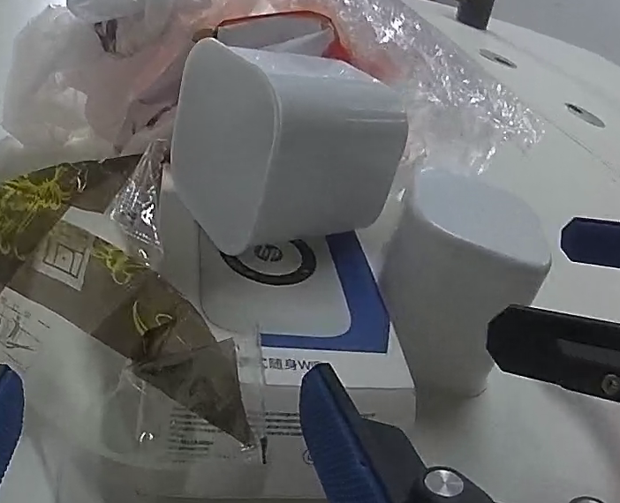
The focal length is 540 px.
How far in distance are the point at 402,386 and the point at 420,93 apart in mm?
155

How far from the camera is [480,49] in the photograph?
0.788 metres

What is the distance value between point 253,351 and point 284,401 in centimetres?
1.7

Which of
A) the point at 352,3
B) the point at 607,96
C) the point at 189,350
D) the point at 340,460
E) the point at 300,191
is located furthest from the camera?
the point at 607,96

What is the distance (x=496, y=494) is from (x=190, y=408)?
108 mm

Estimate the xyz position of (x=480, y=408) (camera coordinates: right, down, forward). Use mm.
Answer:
(66, 56, 190)

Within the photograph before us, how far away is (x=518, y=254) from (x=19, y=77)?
235 mm

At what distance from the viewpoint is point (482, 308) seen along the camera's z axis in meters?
0.168

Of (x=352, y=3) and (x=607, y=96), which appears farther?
(x=607, y=96)

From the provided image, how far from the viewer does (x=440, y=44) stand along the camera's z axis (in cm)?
25.5

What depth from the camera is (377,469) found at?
0.085m

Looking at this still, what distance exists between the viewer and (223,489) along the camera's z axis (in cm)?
13.2

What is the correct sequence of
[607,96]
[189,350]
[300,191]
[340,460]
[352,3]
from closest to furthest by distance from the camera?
[340,460]
[189,350]
[300,191]
[352,3]
[607,96]

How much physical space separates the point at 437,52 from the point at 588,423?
181mm

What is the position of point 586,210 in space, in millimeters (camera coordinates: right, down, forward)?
(215, -29, 376)

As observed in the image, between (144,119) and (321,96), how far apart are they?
10.9cm

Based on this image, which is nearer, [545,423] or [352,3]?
[545,423]

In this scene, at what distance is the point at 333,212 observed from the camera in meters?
0.185

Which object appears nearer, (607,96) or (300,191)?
(300,191)

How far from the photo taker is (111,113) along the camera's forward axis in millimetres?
242

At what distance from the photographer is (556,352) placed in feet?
0.408

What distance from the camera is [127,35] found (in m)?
0.235

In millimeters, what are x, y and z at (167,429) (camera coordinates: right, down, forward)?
(-34, 45, 127)
